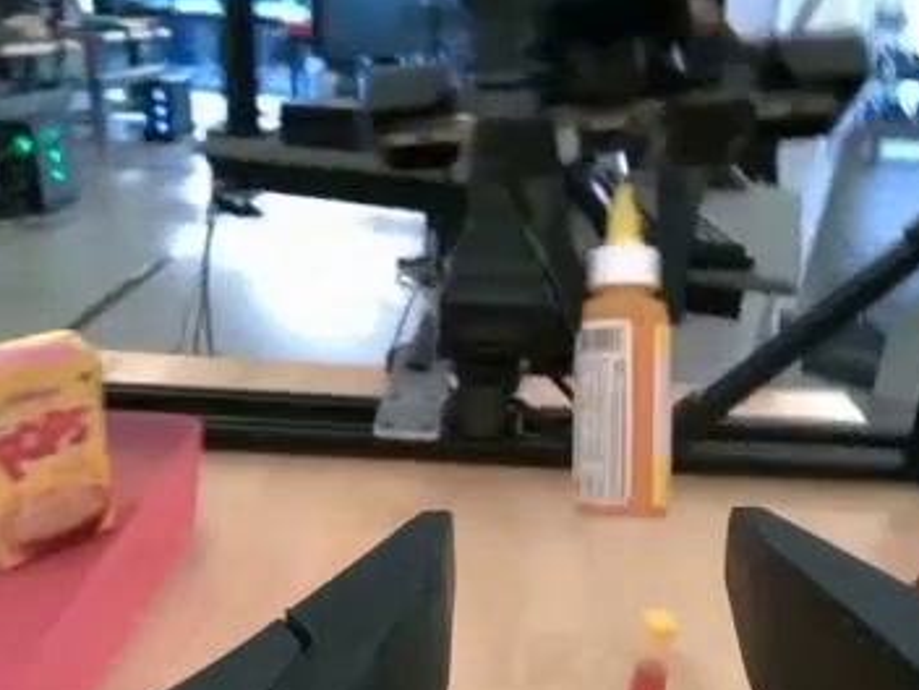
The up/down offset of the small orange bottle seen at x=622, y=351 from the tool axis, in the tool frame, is 0.031 metres down.
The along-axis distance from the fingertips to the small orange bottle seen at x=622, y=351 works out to 0.181 metres.
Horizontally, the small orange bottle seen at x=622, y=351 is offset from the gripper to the right.
